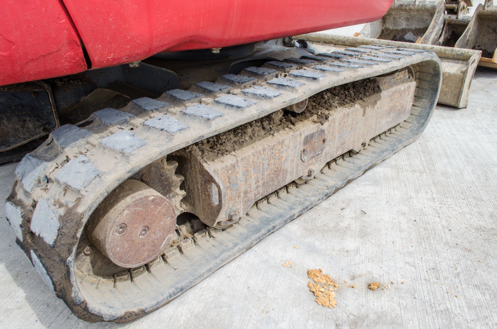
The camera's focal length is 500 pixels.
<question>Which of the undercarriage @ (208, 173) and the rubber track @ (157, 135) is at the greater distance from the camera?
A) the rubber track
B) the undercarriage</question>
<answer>B</answer>
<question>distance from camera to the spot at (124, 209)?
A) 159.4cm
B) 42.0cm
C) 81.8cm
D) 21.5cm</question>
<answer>A</answer>
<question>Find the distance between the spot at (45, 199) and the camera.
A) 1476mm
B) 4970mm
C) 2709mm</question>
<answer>A</answer>
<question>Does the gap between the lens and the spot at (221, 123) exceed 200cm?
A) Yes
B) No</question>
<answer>B</answer>
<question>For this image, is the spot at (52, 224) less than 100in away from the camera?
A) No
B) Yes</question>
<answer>B</answer>
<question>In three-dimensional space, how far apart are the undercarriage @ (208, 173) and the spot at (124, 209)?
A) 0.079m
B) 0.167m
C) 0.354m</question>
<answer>C</answer>
